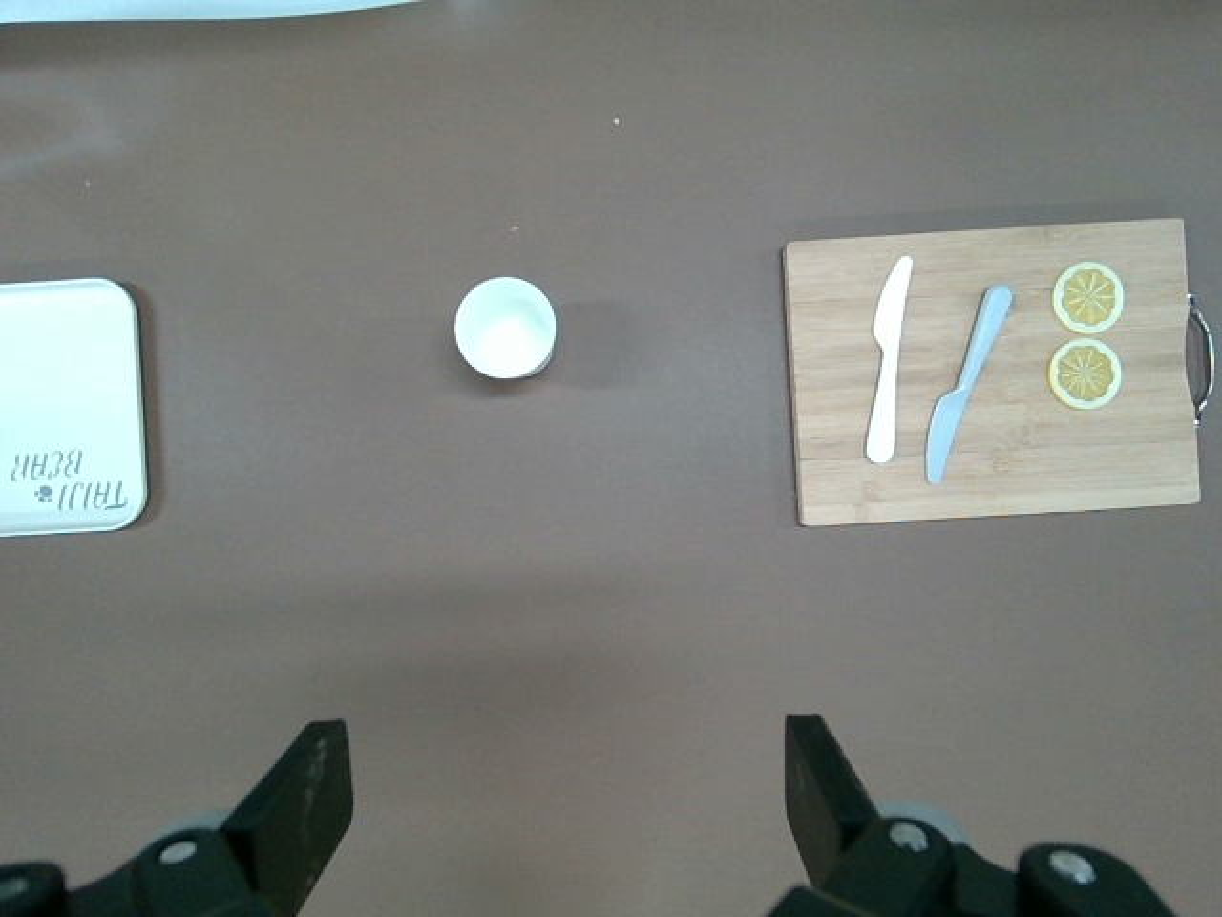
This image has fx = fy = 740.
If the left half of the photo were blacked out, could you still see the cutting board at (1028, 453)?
Yes
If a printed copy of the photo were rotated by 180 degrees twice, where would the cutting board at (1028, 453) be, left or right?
Right
